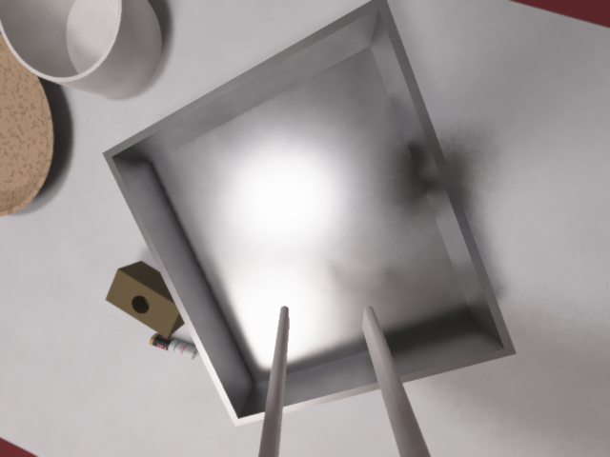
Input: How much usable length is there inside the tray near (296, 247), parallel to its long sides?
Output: 21.6 centimeters
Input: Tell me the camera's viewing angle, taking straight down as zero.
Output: 11 deg
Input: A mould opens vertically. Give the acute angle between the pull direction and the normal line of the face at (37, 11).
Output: 82 deg
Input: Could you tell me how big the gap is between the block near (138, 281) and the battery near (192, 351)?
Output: 1.7 centimeters
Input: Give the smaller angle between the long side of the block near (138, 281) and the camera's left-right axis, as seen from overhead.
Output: 29 deg
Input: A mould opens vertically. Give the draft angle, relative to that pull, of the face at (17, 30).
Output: 3 deg
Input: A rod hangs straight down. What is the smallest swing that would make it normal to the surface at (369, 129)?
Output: 0 deg
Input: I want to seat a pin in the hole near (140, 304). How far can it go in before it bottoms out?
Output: 1.3 centimeters
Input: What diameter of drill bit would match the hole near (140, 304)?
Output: 1.6 centimeters
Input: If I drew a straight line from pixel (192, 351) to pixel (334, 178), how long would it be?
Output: 20.0 centimeters
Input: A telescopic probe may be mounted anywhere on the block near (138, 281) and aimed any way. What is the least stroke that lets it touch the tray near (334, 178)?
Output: 1.0 centimeters
